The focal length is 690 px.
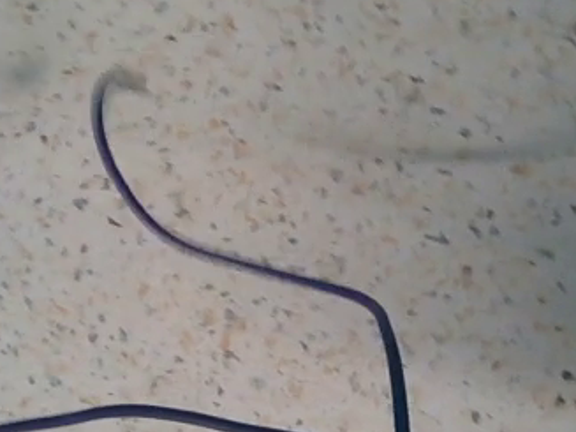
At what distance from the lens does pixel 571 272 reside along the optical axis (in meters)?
0.128

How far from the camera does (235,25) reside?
0.166m

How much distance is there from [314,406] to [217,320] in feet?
0.103

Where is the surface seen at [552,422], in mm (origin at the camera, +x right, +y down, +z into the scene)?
(52, 41, 129)

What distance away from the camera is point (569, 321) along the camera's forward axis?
0.128m

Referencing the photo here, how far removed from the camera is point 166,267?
0.576 ft

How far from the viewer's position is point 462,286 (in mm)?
139

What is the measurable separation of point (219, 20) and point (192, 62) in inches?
0.47

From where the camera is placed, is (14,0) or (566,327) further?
(14,0)

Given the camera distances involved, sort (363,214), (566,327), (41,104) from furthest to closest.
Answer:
(41,104)
(363,214)
(566,327)

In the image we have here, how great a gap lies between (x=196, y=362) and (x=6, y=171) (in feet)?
0.256

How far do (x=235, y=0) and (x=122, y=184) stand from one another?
0.054m

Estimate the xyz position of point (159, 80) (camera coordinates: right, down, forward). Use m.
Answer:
(-0.031, -0.033, 0.177)

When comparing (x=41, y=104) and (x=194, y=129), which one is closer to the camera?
(x=194, y=129)

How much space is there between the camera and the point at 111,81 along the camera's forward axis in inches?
7.25

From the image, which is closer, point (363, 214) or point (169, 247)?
point (363, 214)

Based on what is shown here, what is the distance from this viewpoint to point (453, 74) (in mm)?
140

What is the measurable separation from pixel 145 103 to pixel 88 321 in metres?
0.058

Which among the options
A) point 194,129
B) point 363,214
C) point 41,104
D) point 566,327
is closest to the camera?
point 566,327

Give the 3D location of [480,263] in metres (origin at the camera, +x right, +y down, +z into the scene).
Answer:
(0.039, 0.010, 0.137)

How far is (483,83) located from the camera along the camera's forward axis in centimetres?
13.7

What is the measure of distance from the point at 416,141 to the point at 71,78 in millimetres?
97

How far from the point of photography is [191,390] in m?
0.172
